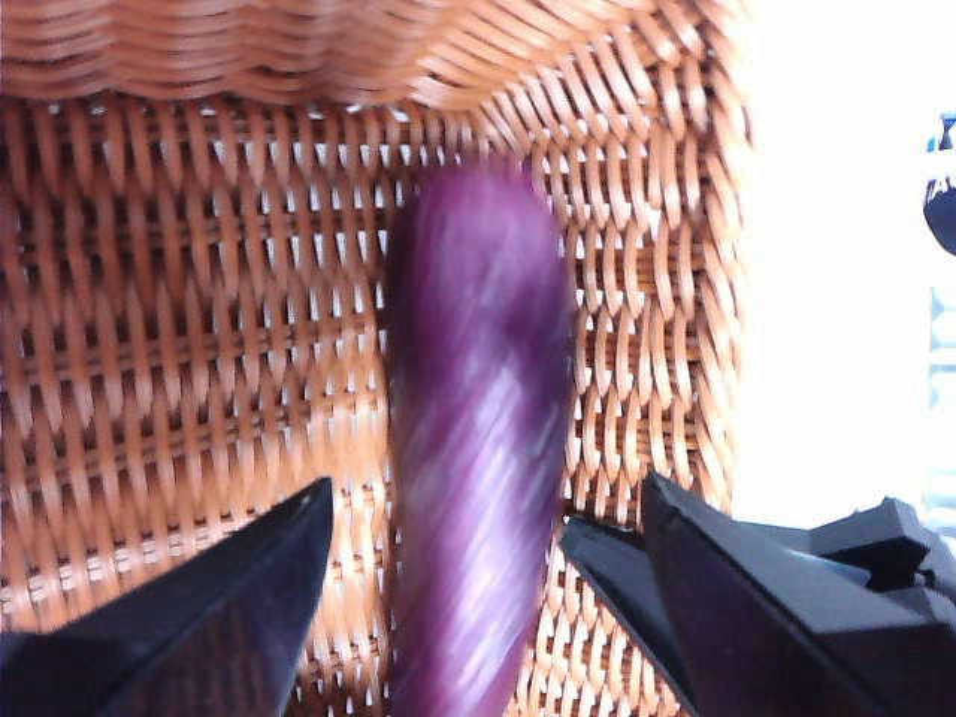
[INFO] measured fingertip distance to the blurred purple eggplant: 0.03 m
